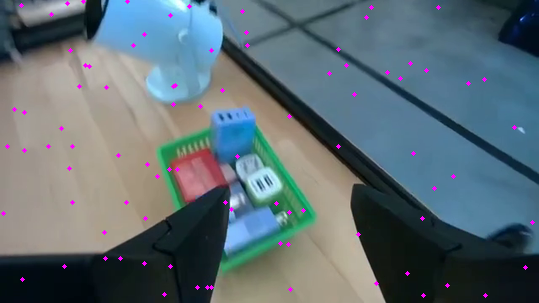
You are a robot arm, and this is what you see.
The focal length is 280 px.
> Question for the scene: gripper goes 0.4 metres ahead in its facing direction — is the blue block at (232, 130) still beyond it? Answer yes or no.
no
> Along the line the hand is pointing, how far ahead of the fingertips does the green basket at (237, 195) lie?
0.137 metres
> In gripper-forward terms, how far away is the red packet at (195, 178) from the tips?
0.152 metres
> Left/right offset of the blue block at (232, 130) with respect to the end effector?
left by 0.050 metres
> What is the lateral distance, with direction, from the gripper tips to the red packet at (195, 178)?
left by 0.084 metres
